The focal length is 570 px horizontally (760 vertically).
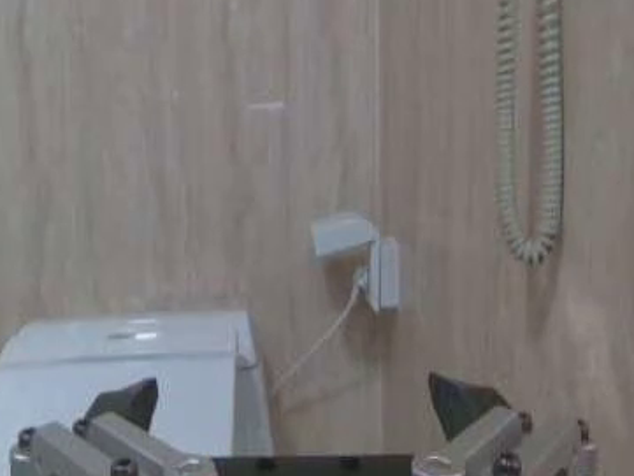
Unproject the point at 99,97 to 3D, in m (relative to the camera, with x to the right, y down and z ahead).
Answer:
(-0.397, -0.193, 1.001)

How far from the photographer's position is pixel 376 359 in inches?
43.84

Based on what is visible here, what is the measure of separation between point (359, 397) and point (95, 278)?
529 millimetres

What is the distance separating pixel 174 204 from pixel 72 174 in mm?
190

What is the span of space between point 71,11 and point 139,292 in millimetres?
402

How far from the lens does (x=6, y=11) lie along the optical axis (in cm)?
96.9

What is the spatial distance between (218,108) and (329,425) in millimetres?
504

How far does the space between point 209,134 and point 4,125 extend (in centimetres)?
37.2

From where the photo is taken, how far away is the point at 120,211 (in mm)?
1022

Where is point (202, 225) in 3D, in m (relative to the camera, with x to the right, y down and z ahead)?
(-0.214, -0.019, 1.045)

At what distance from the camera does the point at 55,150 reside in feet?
3.271

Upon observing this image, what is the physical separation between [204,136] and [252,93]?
106mm

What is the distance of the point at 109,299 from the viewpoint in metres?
1.027

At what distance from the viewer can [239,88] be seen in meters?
1.035

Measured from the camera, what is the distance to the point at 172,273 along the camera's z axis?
1.042 meters

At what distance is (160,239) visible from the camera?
1.036 metres

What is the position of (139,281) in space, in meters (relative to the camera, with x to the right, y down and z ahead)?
(-0.330, 0.060, 1.033)

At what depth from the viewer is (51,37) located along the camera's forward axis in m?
0.983
